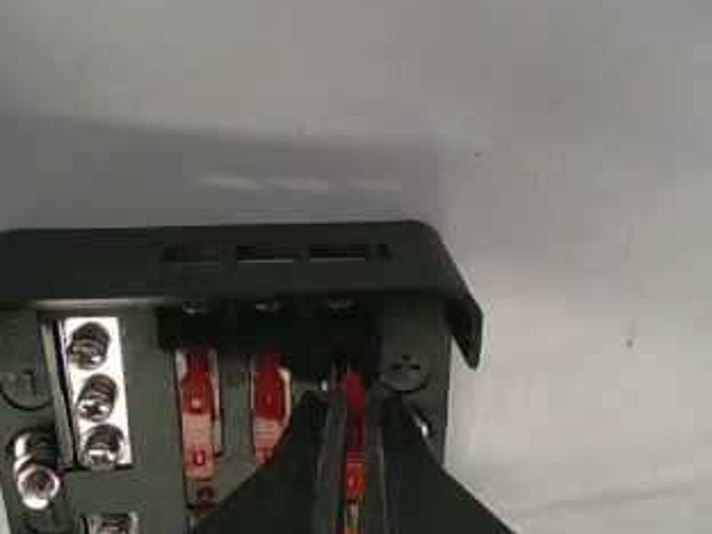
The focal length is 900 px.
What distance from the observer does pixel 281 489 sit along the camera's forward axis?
9.7cm

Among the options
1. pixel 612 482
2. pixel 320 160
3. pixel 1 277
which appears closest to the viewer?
pixel 1 277

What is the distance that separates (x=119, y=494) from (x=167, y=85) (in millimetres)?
74

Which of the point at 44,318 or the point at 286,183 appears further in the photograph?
the point at 286,183

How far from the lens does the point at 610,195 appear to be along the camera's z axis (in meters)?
0.176

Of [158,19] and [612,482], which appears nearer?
[158,19]

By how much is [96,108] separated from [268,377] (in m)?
0.056

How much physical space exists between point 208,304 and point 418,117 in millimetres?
53

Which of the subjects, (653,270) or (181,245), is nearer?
(181,245)

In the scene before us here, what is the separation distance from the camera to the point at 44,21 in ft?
0.502

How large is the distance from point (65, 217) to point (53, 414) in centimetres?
3.6

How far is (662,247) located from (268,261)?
8.2cm

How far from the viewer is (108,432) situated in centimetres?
15.8

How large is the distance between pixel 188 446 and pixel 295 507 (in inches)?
2.60

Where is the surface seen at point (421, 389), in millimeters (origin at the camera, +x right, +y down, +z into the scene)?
(12, 23, 169)

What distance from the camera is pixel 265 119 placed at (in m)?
0.163

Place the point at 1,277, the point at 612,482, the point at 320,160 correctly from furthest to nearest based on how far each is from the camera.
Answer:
the point at 612,482, the point at 320,160, the point at 1,277

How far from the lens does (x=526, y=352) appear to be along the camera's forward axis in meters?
0.189

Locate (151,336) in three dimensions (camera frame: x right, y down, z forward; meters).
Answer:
(-0.034, 0.012, 0.150)

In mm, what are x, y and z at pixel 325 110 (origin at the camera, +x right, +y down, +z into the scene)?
(-6, -28, 164)

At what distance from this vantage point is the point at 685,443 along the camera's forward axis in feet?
0.666

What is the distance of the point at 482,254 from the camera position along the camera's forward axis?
0.178m

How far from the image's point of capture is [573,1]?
0.525 ft
